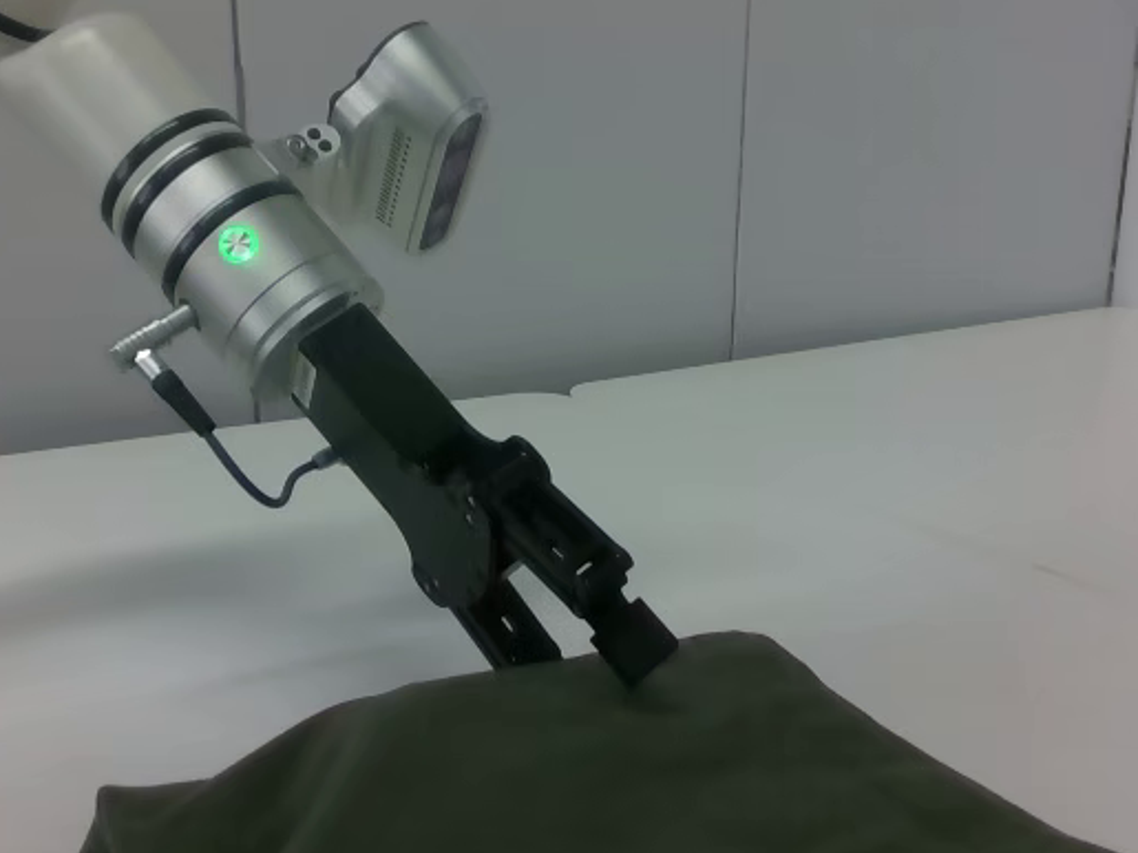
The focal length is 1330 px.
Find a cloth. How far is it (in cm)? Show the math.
Pixel: (719, 803)
Endpoints: (104, 790), (982, 790)
Size in pixels = 982 - 104 = 878 px
True size ≈ 26.2 cm
Depth = focal length * true size / size in pixels = 1330 * 26.2 / 878 = 39.7 cm
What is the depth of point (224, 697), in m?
0.496
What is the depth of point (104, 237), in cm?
86.2
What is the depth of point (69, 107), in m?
0.484
